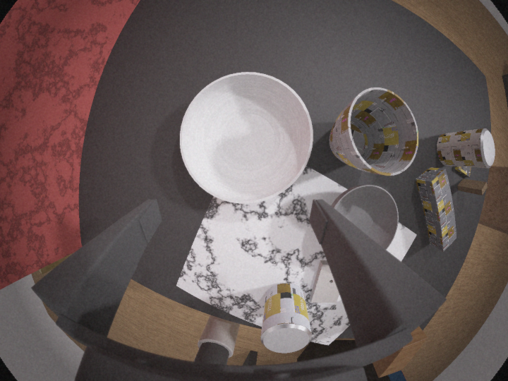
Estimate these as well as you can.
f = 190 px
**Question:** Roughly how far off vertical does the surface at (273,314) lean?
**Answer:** about 0 deg

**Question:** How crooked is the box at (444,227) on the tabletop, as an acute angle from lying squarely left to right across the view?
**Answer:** about 59 deg

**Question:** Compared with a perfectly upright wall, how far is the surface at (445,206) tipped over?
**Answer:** about 90 deg

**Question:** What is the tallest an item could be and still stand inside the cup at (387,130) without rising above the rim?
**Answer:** about 114 mm

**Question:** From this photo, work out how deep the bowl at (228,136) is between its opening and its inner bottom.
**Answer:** about 48 mm

